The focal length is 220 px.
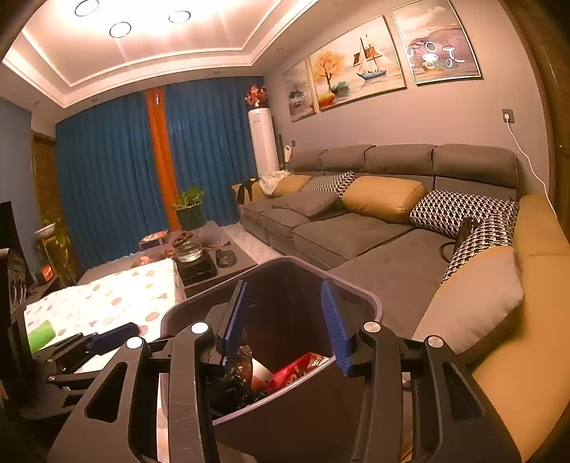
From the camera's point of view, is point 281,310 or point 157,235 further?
point 157,235

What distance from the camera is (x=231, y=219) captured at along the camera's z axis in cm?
338.7

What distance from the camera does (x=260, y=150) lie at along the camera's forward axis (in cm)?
314.6

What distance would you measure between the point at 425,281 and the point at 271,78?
3.567 metres

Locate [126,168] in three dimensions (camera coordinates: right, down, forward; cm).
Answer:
(-226.3, -91.9, 248.3)

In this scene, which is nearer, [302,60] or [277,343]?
[277,343]

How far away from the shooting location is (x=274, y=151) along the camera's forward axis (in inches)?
125.33

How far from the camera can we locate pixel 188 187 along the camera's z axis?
2.991m

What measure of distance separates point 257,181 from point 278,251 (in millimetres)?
1181

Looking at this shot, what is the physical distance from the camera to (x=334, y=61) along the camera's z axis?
5.878ft

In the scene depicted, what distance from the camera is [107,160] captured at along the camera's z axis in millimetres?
2301

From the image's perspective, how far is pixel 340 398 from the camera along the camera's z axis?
182mm

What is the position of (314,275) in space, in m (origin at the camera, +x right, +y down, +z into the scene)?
(0.041, 0.057, 0.291)

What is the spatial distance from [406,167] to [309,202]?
0.833 m

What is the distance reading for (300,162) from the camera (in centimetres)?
269.7

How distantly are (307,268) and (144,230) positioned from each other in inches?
126.92

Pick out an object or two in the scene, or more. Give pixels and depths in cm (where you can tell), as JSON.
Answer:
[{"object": "red packet", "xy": [303, 367], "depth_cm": 33.1}, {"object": "glass kettle", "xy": [188, 253]}, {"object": "bin", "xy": [295, 263], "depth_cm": 33.6}, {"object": "grey sofa", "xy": [356, 232], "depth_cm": 129.3}]
